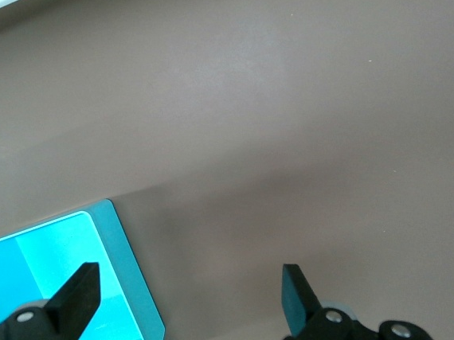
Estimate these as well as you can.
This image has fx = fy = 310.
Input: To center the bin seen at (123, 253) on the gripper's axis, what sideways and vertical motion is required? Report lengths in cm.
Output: 15.3 centimetres to the left, 15.7 centimetres down
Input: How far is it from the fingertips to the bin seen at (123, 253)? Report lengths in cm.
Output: About 44.2 centimetres
